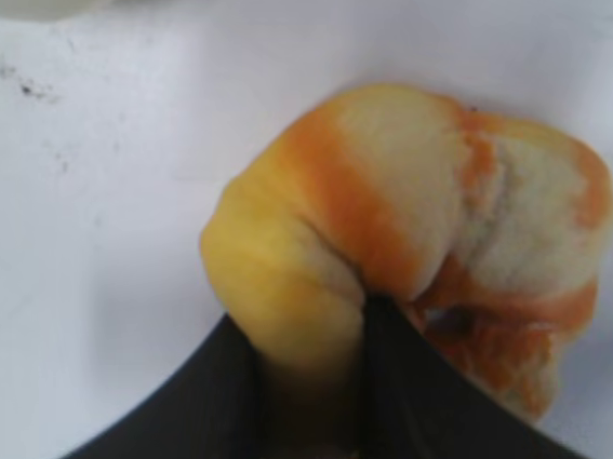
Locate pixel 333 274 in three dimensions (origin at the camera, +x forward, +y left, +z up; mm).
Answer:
(91, -5, -8)

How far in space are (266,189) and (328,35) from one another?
0.111 ft

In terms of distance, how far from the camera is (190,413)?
72mm

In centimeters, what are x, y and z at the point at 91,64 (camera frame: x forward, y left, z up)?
(10.7, 4.3, 3.3)

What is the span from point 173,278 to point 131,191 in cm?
2.3

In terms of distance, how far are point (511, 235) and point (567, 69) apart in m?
0.037

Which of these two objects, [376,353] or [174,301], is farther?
[174,301]

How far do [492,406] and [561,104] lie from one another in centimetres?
7.1

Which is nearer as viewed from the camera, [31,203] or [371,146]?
[371,146]

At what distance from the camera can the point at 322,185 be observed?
0.304 feet

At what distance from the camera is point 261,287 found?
0.293 feet

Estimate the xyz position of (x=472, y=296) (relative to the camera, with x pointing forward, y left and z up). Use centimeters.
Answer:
(10.8, -3.4, -1.4)

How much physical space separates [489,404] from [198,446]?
0.039m

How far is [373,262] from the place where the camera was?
0.095 m

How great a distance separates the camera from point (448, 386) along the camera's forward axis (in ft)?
0.254

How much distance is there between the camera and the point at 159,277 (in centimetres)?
12.9

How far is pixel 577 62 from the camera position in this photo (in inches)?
4.27

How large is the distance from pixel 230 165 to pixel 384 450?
0.066 metres

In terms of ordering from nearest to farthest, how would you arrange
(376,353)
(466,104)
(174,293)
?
(376,353)
(466,104)
(174,293)

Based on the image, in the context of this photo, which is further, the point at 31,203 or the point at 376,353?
the point at 31,203

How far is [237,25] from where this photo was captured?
0.342 feet

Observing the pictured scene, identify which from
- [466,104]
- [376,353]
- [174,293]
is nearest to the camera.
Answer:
[376,353]

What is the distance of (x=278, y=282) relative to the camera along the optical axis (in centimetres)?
8.9
